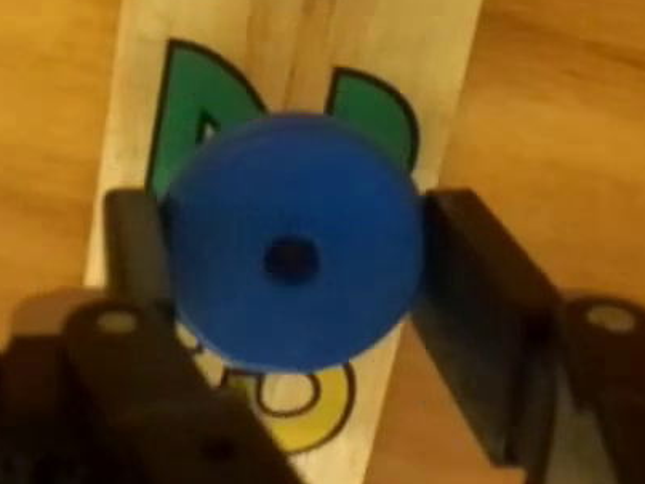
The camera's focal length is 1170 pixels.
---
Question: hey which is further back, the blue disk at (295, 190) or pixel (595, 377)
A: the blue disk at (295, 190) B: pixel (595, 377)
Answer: A

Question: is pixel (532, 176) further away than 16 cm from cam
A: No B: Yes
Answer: B

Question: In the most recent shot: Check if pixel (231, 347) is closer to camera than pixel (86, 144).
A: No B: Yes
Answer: B

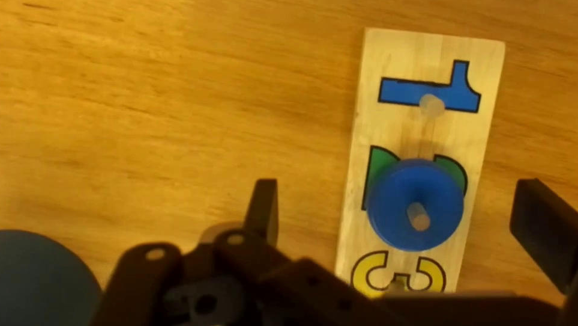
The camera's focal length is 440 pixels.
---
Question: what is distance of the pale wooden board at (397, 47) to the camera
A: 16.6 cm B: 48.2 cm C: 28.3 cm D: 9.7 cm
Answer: A

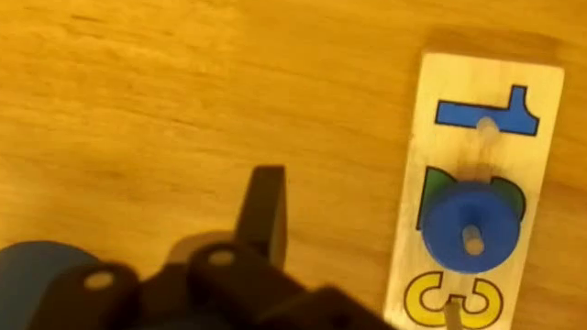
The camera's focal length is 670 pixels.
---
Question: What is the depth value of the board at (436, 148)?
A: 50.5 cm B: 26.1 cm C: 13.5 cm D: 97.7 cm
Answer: B

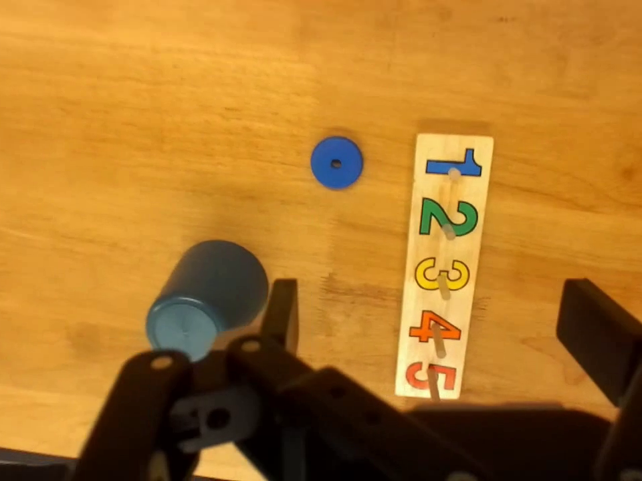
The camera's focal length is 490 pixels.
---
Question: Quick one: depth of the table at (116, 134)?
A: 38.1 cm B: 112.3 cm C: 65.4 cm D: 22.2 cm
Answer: A

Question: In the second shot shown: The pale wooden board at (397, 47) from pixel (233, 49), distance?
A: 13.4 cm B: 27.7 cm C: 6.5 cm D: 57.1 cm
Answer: C

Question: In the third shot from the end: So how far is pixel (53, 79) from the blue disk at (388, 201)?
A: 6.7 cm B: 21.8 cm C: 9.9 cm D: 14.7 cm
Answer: D

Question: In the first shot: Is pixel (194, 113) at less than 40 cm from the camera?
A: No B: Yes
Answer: B

